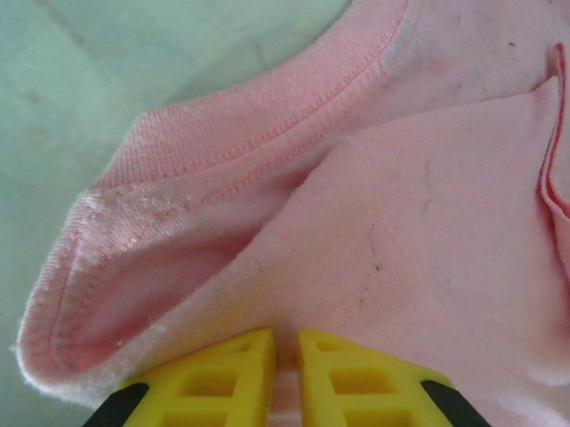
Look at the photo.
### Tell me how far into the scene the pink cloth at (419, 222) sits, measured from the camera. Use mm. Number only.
122

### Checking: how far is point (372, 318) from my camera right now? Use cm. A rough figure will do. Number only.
11

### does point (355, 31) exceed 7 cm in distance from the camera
yep

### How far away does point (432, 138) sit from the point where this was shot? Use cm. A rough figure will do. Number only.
12

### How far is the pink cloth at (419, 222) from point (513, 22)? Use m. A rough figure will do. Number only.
0.10

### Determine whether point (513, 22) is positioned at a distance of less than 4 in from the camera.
nope

